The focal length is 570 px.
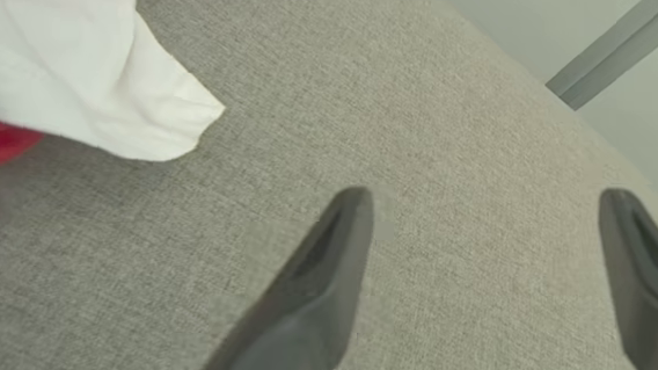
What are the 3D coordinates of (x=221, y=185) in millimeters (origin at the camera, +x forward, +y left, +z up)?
(207, 35, 0)

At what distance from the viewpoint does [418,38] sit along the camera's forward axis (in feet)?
1.105

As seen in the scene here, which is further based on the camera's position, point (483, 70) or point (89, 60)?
point (483, 70)

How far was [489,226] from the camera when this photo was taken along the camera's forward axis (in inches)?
10.58

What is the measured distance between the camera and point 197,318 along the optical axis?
0.181m

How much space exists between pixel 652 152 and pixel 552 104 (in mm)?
463

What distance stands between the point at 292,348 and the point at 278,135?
15.8cm

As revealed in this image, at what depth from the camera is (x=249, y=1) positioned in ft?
0.879

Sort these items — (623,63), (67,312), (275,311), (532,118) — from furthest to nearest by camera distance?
(623,63), (532,118), (67,312), (275,311)

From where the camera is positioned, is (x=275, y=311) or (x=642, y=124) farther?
(x=642, y=124)

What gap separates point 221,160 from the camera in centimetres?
21.2

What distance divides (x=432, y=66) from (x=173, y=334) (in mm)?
214

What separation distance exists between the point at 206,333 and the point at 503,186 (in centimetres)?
17.7

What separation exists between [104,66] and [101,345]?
81 mm

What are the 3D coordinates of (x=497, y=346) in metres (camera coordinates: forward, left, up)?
(0.230, -0.070, -0.068)

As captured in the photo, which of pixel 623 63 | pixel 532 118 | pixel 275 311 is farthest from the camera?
pixel 623 63

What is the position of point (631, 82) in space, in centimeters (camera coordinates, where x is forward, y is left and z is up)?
(69.3, -40.2, 13.8)

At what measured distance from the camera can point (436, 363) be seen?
0.693 feet

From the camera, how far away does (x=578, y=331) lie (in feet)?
0.860

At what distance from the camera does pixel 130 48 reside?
0.199 metres

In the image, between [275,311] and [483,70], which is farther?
[483,70]

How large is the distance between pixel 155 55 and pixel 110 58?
1.5 centimetres

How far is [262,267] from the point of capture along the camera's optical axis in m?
0.198
